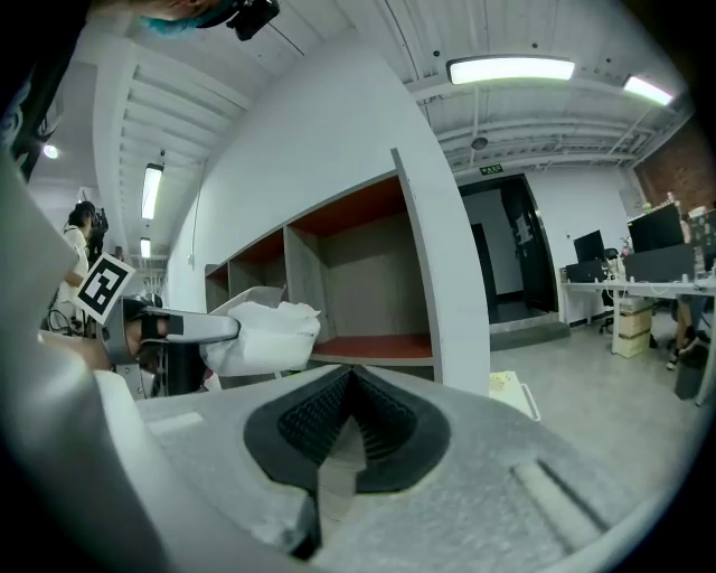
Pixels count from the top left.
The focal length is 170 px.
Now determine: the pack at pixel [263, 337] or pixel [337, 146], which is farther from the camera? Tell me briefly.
pixel [337, 146]
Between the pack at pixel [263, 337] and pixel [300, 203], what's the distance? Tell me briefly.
About 44.6 cm.
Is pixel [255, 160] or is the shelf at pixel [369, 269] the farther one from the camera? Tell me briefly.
pixel [255, 160]
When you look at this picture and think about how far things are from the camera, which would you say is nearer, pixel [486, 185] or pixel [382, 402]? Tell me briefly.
Pixel [382, 402] is closer.
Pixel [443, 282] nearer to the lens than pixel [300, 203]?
Yes
